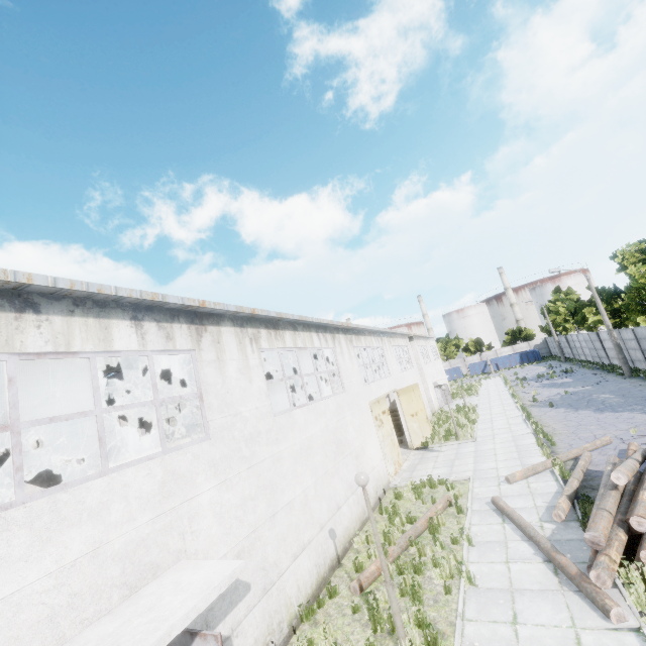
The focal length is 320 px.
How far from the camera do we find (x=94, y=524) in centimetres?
491

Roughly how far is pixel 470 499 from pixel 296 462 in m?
7.09

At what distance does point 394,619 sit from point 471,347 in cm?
6834

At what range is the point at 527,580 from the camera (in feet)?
24.4

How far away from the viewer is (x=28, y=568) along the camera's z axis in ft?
13.7

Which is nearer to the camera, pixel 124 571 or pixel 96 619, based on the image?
pixel 96 619

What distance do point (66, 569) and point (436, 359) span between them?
43.1m

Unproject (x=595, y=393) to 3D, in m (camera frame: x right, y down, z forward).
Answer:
(19.98, 5.15, 23.72)

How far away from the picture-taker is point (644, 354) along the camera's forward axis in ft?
83.7

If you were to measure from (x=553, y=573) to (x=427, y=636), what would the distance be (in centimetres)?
350

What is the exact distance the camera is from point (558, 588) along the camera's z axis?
6.99 meters

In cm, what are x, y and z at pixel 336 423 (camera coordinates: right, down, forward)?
(54, 396, 1275)

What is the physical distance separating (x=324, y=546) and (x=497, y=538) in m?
5.02

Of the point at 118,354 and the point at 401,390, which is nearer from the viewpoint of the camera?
the point at 118,354

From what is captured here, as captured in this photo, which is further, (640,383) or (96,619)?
(640,383)

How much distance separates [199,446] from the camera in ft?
22.8

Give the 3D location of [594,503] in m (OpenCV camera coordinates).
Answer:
(7.81, 5.19, 9.30)

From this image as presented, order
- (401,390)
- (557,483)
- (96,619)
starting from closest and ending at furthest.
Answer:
1. (96,619)
2. (557,483)
3. (401,390)

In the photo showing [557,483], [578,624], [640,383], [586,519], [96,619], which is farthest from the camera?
[640,383]

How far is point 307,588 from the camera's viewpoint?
27.9 feet

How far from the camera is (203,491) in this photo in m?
6.71

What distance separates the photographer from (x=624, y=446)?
13.3 metres

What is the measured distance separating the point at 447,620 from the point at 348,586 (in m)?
2.91
